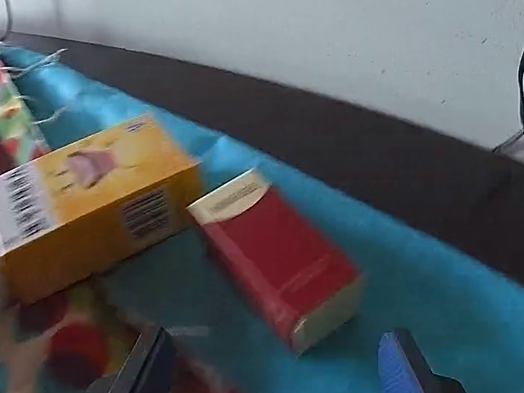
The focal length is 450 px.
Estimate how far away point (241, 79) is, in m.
0.276
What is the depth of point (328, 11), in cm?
22.4
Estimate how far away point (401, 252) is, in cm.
16.9
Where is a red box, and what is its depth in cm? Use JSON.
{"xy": [282, 259], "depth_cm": 14.3}
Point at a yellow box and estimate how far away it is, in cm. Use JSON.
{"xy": [92, 208], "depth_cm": 15.4}
